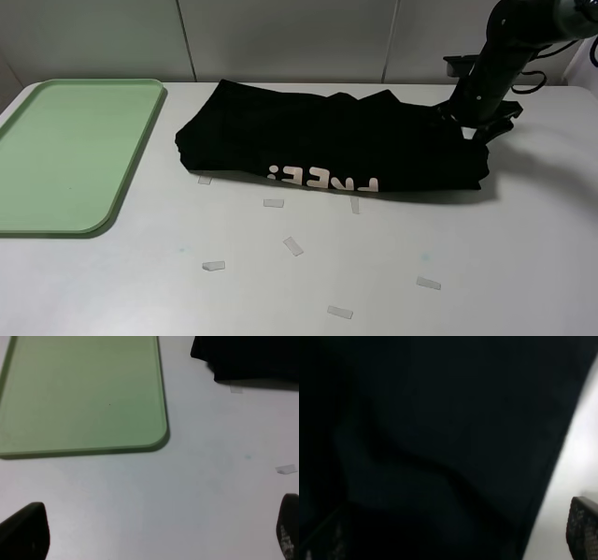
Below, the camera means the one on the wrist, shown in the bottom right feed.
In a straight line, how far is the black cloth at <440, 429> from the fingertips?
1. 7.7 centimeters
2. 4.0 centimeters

2.

